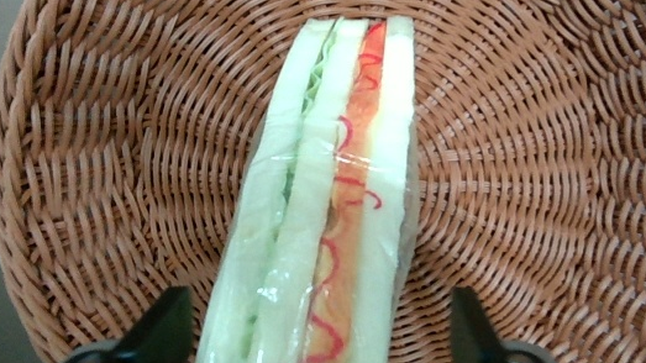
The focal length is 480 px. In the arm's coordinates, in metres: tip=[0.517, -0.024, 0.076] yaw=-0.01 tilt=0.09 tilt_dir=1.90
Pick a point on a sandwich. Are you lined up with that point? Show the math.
Sandwich: at (319, 250)
Spot straight below the gripper: (324, 298)
Offset right in the picture ~ 0.002 m
Offset up in the picture ~ 0.027 m
Picture right, in the arm's axes = (cos(yaw), sin(yaw)) = (cos(-0.01), sin(-0.01)) = (1.000, -0.010)
Picture up, in the arm's axes = (-sin(yaw), cos(yaw)) = (0.010, 1.000)
Move = offset right * picture right + offset up * picture up = 0.002 * (1.000, -0.010) + 0.027 * (0.010, 1.000) = (0.002, 0.027) m
Target = tip + move = (0.517, -0.024) + (0.002, 0.027) = (0.519, 0.003) m
Length of the move = sqrt(0.002**2 + 0.027**2) = 0.027 m
Lined up (within 0.02 m)? 0.027 >= 0.02, so no
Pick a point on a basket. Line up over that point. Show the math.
Basket: at (604, 151)
Spot straight below the gripper: (324, 298)
Offset right in the picture ~ 0.121 m
Offset up in the picture ~ 0.043 m
Picture right, in the arm's axes = (cos(yaw), sin(yaw)) = (cos(-0.01), sin(-0.01)) = (1.000, -0.010)
Picture up, in the arm's axes = (-sin(yaw), cos(yaw)) = (0.010, 1.000)
Move = offset right * picture right + offset up * picture up = 0.121 * (1.000, -0.010) + 0.043 * (0.010, 1.000) = (0.121, 0.042) m
Target = tip + move = (0.517, -0.024) + (0.121, 0.042) = (0.638, 0.018) m
Length of the move = sqrt(0.121**2 + 0.042**2) = 0.128 m
Lined up to begin with (within 0.02 m)? 0.128 >= 0.02, so no
